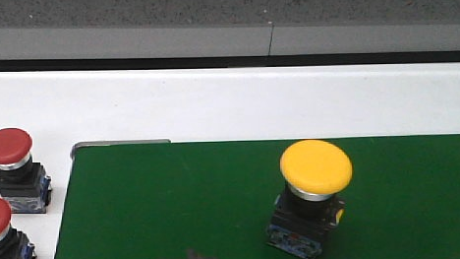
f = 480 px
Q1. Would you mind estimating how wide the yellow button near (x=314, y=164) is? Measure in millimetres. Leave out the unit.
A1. 39

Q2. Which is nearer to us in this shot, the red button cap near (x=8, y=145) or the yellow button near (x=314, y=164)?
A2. yellow button

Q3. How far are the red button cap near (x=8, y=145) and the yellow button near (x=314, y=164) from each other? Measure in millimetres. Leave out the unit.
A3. 236

